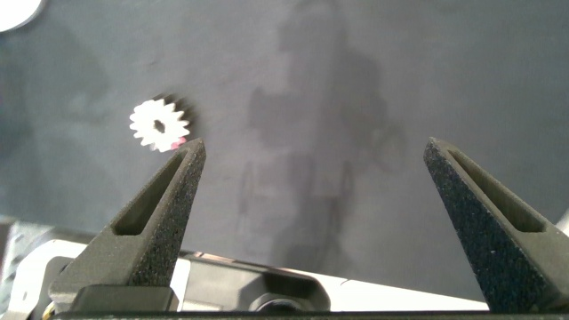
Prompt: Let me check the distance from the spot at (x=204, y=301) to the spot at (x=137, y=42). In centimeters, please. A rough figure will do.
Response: approx. 37 centimeters

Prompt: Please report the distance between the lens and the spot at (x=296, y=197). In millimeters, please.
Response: approx. 327 millimeters

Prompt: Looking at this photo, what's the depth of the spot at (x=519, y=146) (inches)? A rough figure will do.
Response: approx. 11 inches

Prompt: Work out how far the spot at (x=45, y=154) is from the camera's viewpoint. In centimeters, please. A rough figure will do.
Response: approx. 32 centimeters

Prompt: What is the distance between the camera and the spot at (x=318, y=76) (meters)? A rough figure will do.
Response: approx. 0.27 meters

